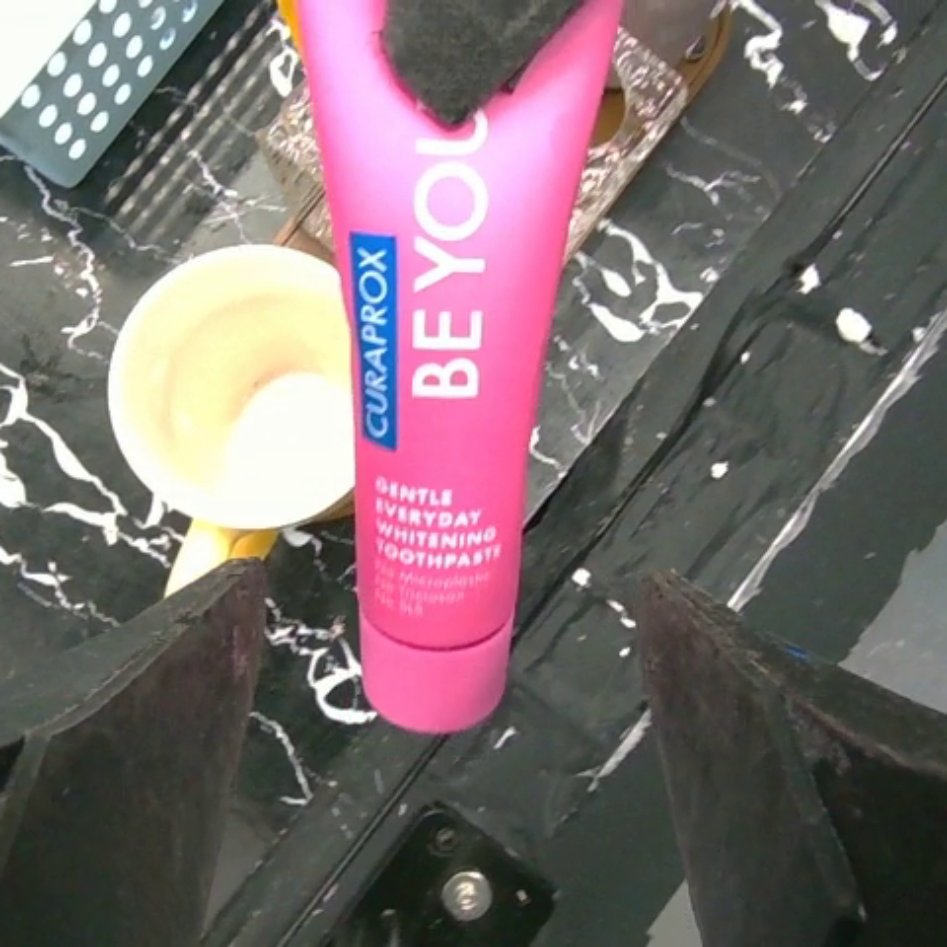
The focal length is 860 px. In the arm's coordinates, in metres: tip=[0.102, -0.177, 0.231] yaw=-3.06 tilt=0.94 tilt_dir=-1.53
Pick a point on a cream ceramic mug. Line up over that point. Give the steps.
Cream ceramic mug: pixel (227, 364)
Spot straight below the gripper: (446, 582)
Offset right in the image ≈ -0.060 m
Offset up in the image ≈ 0.057 m
Image right, in the arm's axes = (cos(yaw), sin(yaw)) = (cos(-3.06), sin(-3.06)) = (-0.997, -0.082)
Image up, in the arm's axes = (-sin(yaw), cos(yaw)) = (0.082, -0.997)
Move = offset right × image right + offset up × image up = -0.060 × (-0.997, -0.082) + 0.057 × (0.082, -0.997) = (0.064, -0.052) m
Target = tip + move = (0.102, -0.177) + (0.064, -0.052) = (0.166, -0.229) m
Length of the move = √(0.064² + (-0.052)²) = 0.082 m
Lined up already (within 0.02 m)? 0.082 ≥ 0.02, so no
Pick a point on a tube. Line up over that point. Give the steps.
Tube: pixel (448, 196)
Spot straight below the gripper: (446, 582)
Offset right in the image ≈ -0.001 m
Offset up in the image ≈ 0.052 m
Image right, in the arm's axes = (cos(yaw), sin(yaw)) = (cos(-3.06), sin(-3.06)) = (-0.997, -0.082)
Image up, in the arm's axes = (-sin(yaw), cos(yaw)) = (0.082, -0.997)
Move = offset right × image right + offset up × image up = -0.001 × (-0.997, -0.082) + 0.052 × (0.082, -0.997) = (0.005, -0.052) m
Target = tip + move = (0.102, -0.177) + (0.005, -0.052) = (0.107, -0.229) m
Length of the move = √(0.005² + (-0.052)²) = 0.052 m
Lined up already (within 0.02 m)? 0.052 ≥ 0.02, so no
